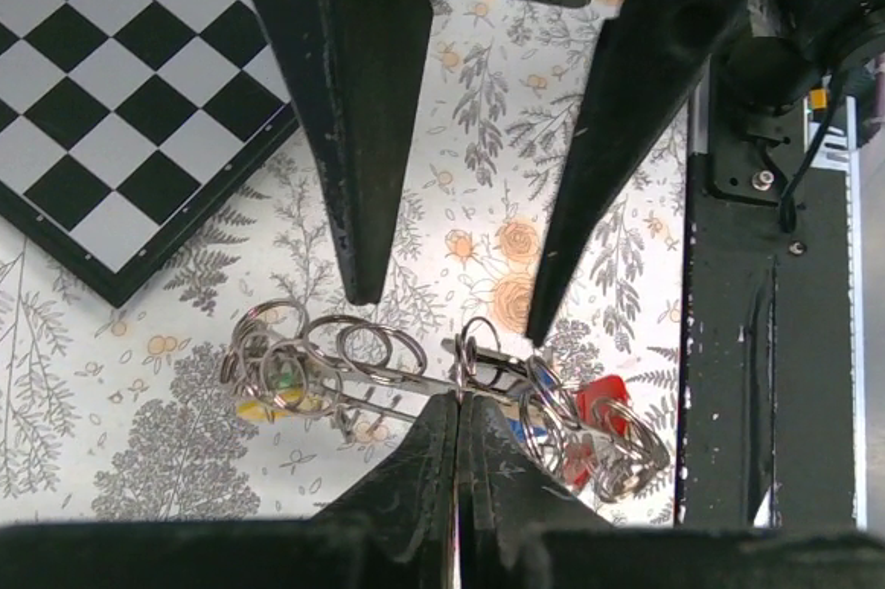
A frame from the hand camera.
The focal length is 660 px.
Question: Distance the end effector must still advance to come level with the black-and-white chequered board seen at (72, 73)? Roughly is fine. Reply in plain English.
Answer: In the pointing direction, the distance still to close between the jaws and the black-and-white chequered board is 0.29 metres.

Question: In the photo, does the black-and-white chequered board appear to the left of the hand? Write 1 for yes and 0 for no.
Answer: 1

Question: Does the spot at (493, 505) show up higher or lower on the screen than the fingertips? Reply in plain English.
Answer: In the photo, the spot at (493, 505) appears lower than the fingertips.

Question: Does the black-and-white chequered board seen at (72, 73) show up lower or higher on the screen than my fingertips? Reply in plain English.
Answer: In the photo, the black-and-white chequered board seen at (72, 73) appears higher than the fingertips.

